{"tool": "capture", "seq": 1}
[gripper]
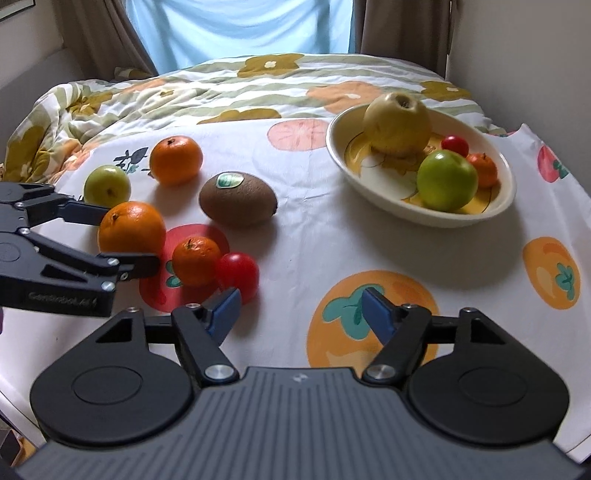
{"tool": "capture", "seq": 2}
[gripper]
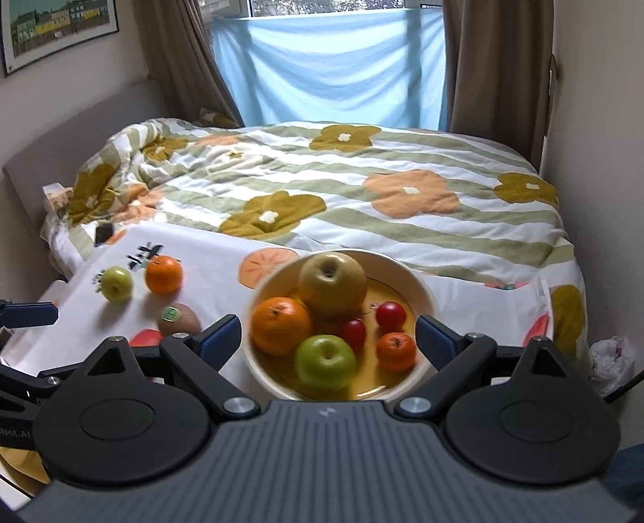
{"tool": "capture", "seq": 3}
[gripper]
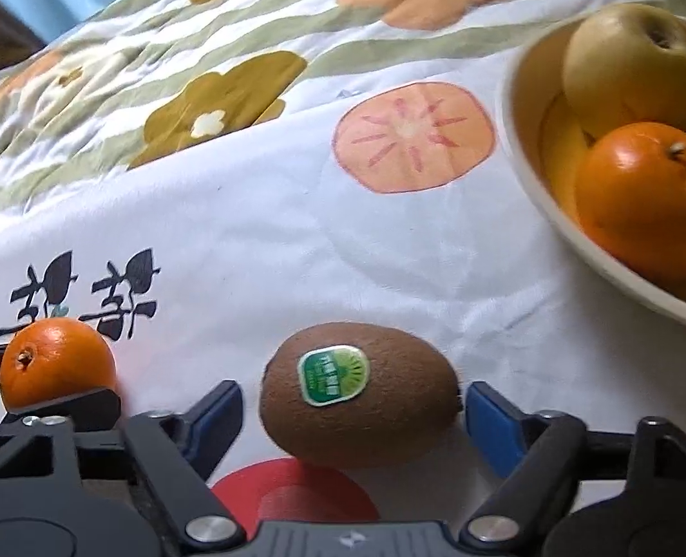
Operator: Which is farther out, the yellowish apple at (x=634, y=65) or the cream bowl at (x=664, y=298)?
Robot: yellowish apple
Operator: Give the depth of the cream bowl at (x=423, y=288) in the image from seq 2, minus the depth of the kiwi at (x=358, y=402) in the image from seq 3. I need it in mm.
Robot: 184
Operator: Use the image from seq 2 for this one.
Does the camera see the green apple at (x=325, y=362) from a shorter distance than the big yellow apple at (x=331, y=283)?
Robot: yes
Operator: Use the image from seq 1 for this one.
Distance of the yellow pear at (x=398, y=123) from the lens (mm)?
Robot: 234
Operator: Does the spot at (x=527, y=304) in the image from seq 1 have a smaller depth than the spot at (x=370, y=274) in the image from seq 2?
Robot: yes
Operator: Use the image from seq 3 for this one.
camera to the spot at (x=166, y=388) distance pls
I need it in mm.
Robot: 194
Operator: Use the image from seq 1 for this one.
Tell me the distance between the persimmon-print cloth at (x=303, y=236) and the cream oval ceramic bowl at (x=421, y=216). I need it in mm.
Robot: 92
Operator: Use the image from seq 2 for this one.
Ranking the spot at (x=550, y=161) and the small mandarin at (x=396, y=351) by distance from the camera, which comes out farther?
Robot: spot at (x=550, y=161)
